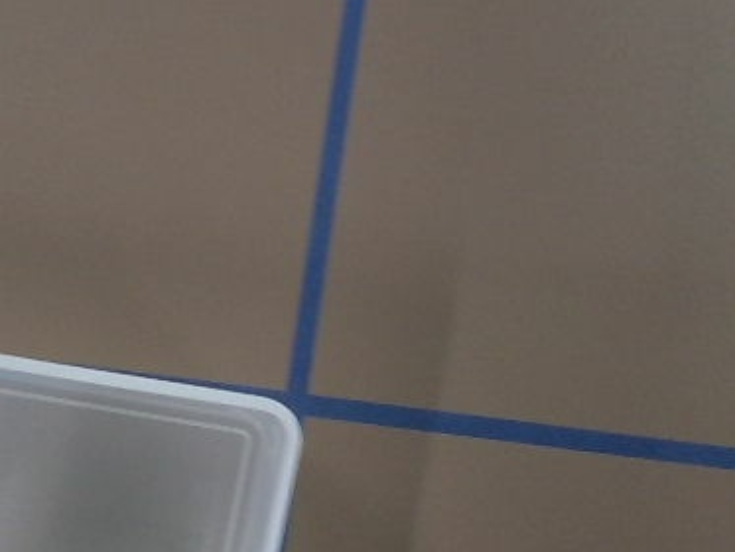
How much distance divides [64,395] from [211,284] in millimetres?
82

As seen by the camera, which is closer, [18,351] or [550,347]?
[18,351]

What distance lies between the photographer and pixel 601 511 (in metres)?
0.418

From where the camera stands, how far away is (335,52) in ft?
1.412

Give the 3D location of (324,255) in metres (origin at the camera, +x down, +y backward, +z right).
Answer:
(-0.009, -0.418, -0.020)

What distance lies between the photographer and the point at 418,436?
412 millimetres

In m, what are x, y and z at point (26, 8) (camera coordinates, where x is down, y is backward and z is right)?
(-0.123, -0.415, -0.156)

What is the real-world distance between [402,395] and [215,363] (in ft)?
0.280

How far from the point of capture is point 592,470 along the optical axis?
0.420 meters

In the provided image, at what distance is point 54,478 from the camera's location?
38.9 cm

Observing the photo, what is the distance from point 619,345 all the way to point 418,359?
93 mm

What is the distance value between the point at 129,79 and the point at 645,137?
0.789ft

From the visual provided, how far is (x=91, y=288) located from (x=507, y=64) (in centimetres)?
21.8

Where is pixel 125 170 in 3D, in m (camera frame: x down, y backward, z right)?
(-0.048, -0.411, -0.110)

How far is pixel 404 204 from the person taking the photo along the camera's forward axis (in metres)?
0.425

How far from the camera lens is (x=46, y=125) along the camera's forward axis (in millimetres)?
409

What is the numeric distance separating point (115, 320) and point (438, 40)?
0.197m

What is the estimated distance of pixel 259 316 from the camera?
410 millimetres

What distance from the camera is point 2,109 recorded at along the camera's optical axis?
1.336 feet
